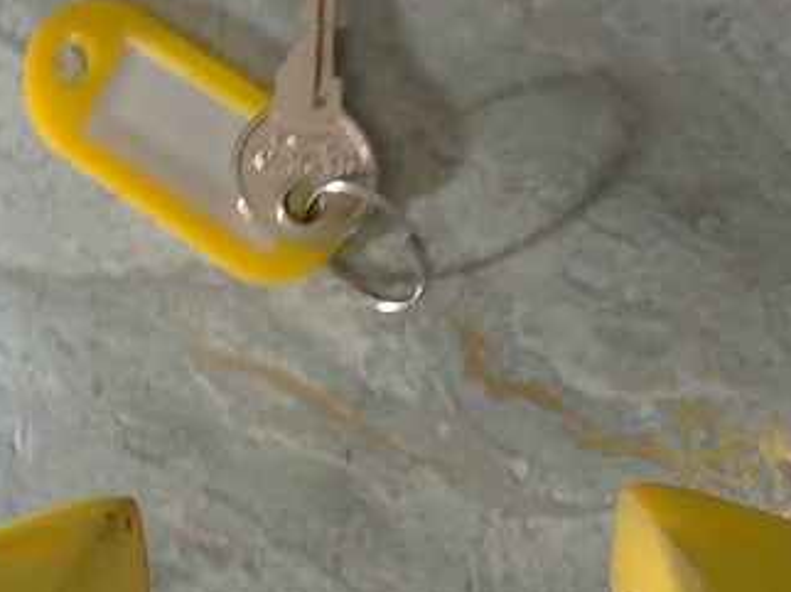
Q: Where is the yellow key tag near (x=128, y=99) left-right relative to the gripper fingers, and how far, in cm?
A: left 3.2
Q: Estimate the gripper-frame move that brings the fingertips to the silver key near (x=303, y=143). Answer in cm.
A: left 0.9 / up 2.5 / forward 3.9
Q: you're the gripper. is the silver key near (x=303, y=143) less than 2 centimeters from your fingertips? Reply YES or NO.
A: NO
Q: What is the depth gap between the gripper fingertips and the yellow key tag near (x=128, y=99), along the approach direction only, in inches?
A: 1.9
